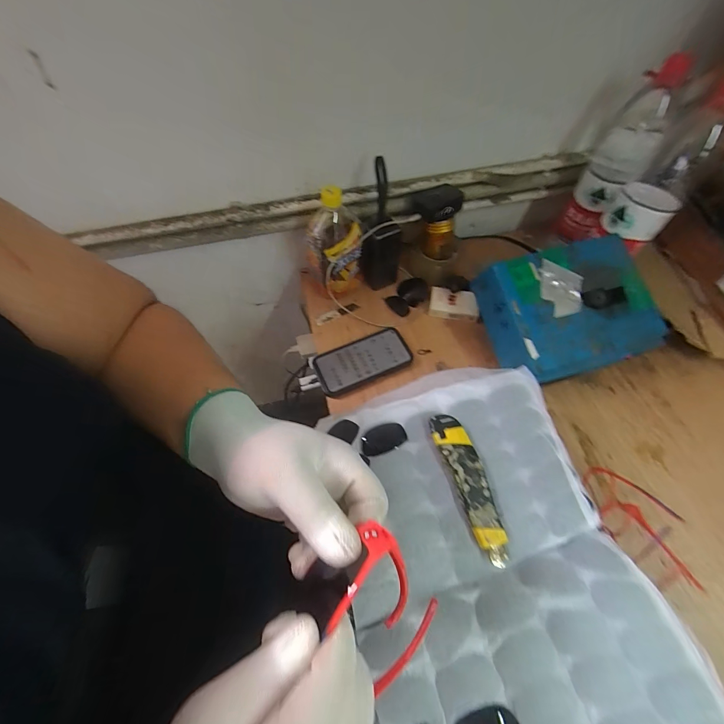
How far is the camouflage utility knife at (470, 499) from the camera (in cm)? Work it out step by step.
Opposite edges: (441, 414), (505, 566)
Real span parallel to the image plane ≈ 18.0 cm
Span in pixels = √((505 − 441)² + (566 − 414)²) = 165 px
Focal length ≈ 330 px
Depth = focal length × real span ÷ span in pixels = 330 × 18.0 ÷ 165 = 36.0 cm
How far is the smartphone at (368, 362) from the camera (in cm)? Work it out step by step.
Opposite edges: (319, 381), (406, 342)
Real span parallel to the image plane ≈ 16.2 cm
Span in pixels = √((406 − 319)² + (381 − 342)²) = 95 px
Depth = focal length × real span ÷ span in pixels = 330 × 16.2 ÷ 95 = 56.3 cm
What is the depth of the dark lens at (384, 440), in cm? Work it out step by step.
Opposite edges: (360, 447), (406, 431)
Real span parallel to the image plane ≈ 5.7 cm
Span in pixels = √((406 − 360)² + (447 − 431)²) = 49 px
Depth = focal length × real span ÷ span in pixels = 330 × 5.7 ÷ 49 = 38.4 cm
